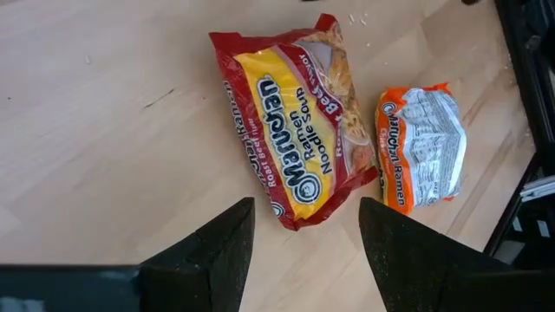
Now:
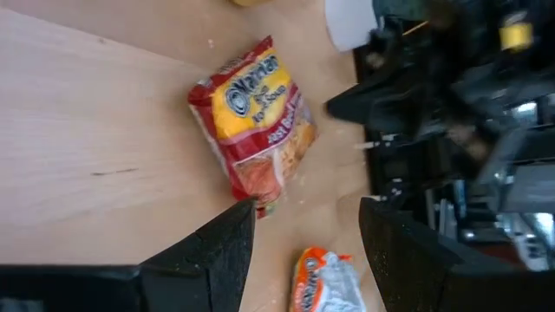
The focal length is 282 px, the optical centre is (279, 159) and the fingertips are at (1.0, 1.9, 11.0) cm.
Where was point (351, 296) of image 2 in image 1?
[445, 126]
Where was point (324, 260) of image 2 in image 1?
[404, 100]
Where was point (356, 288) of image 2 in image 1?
[453, 116]
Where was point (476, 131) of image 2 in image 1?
out of view
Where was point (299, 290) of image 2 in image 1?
[382, 135]
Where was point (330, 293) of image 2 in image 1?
[417, 130]
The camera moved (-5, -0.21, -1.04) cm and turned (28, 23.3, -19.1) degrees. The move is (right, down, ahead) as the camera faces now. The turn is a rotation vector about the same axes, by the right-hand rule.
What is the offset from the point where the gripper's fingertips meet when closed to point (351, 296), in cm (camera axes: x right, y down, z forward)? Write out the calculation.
Same point in image 1: (445, 126)
Lens distortion: small
With the camera's turn undone = (445, 126) rotated by (-28, -23.3, 19.1) degrees = (302, 300)
Disparity in x = 302 - 351 = -49 px
Pixels from centre = 302 - 279 = 23 px
Depth = (focal length * move right - pixels from centre * move ahead) / disparity = (282 * (-5) - 23 * (-1.04)) / (-49) = (-1410 - (-23.92)) / (-49) = -1386.08 / (-49) = 28.3 cm
Right of the camera ~ 7.3 cm
Down from the camera ~ 14.0 cm
From the fingertips = (right, down, depth) - fingertips = (7.3, 14.0, 28.3) - (1.0, 1.9, 11.0) = (6.3, 12.1, 17.3) cm
Between the fingers? no
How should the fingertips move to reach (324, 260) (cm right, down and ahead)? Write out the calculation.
Same point in image 1: (404, 100)
Lens distortion: small
With the camera's turn undone = (404, 100) rotated by (-28, -23.3, 19.1) degrees = (273, 263)
Disparity in x = 273 - 324 = -51 px
Pixels from centre = 273 - 279 = -6 px
Depth = (focal length * move right - pixels from centre * move ahead) / disparity = (282 * (-5) - (-6) * (-1.04)) / (-51) = (-1410 - 6.24) / (-51) = -1416.24 / (-51) = 27.8 cm
Right of the camera = (x - centre x) * depth / focal length = (324 - 279) * 27.8 / 282 = 4.4 cm
Down from the camera = (y - centre y) * depth / focal length = (260 - 159) * 27.8 / 282 = 10.0 cm
From the fingertips = (right, down, depth) - fingertips = (4.4, 10.0, 27.8) - (1.0, 1.9, 11.0) = (3.4, 8.1, 16.8) cm
Between the fingers? no
